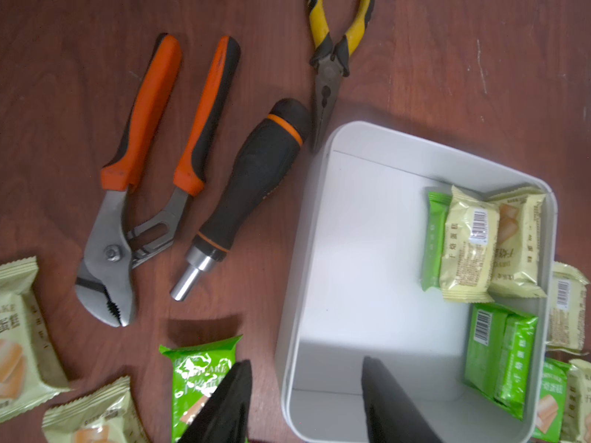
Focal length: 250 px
point x=127, y=385 depth from viewpoint (centimetres) = 17.0
additional distance point x=523, y=41 beyond point x=145, y=210 (centimetres) = 7.0
point x=346, y=229 z distance from camera (centimetres) = 21.0
measured distance point x=571, y=148 to point x=145, y=210 (centimetres) = 42.7
point x=145, y=225 observed depth (centimetres) = 17.8
depth to point x=571, y=148 (centimetres) = 25.8
point x=94, y=16 camera distance (centimetres) = 19.0
